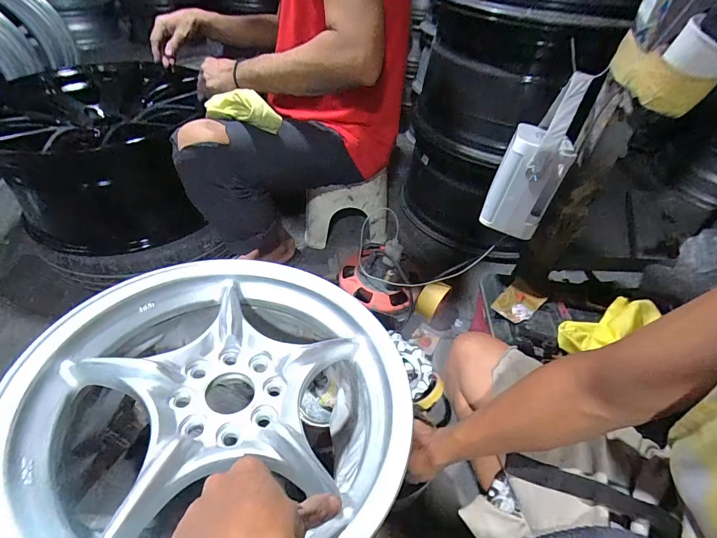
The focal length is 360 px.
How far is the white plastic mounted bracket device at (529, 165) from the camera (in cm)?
60.3
